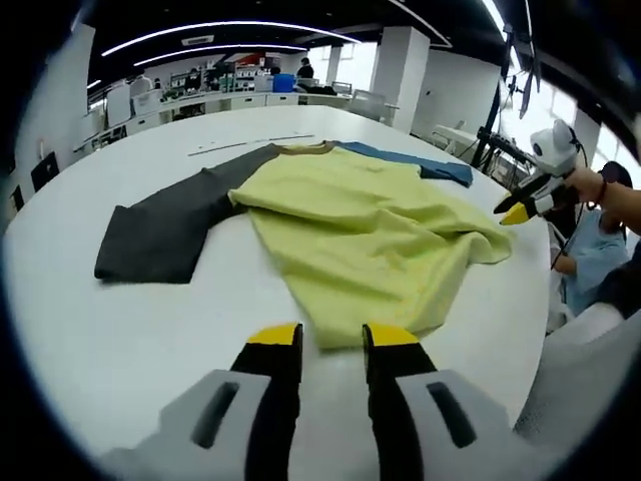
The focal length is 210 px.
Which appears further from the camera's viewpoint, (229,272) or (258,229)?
(258,229)

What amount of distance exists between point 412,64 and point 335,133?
4.237m

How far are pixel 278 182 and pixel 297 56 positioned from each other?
6.615 meters

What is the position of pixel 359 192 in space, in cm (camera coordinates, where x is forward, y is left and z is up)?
(25.6, -3.5, 5.5)

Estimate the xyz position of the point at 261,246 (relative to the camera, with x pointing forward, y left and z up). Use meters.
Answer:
(0.178, 0.060, -0.007)

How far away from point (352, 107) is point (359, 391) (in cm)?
305.4

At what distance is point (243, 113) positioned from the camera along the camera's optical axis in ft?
2.261

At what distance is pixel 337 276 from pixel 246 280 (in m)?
0.068

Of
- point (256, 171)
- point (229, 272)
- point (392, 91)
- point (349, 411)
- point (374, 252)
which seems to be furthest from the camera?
point (392, 91)

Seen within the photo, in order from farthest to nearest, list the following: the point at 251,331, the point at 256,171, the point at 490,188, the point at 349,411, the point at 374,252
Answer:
the point at 490,188
the point at 256,171
the point at 374,252
the point at 251,331
the point at 349,411

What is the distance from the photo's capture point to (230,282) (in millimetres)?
145

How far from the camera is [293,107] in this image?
0.850m

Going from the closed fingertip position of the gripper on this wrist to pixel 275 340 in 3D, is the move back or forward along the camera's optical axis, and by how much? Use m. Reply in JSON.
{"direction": "back", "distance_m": 0.033}

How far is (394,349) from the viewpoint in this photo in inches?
3.29

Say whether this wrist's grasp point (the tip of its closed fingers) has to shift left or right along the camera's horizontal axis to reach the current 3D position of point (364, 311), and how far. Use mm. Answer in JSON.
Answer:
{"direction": "right", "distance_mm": 25}

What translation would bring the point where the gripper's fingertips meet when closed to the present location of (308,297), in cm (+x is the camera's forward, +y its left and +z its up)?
(1.6, 1.2, 1.0)

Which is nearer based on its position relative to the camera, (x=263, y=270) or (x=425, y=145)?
(x=263, y=270)

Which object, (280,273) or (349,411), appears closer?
(349,411)

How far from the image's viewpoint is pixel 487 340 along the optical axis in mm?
124

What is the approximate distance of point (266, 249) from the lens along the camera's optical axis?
17.6 cm

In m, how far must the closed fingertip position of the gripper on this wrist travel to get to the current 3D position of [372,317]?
0.032

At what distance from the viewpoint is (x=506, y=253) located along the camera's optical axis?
0.212 meters

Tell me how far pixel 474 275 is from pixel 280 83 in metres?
2.672

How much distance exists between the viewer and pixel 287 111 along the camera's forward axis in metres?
0.746

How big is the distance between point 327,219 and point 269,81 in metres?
2.752

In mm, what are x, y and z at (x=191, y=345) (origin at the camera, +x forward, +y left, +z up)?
(102, 89, -69)

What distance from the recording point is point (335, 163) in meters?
0.326
